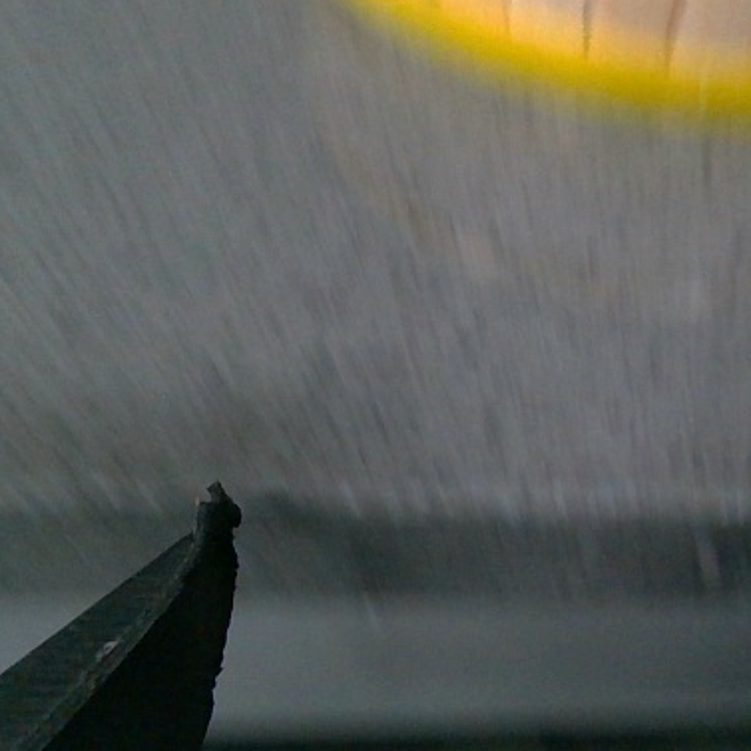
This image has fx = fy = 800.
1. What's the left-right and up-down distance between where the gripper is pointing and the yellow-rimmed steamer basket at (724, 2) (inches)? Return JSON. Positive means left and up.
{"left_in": -1.5, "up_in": 2.2}
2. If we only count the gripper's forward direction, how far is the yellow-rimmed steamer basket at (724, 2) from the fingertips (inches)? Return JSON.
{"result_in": 3.6}
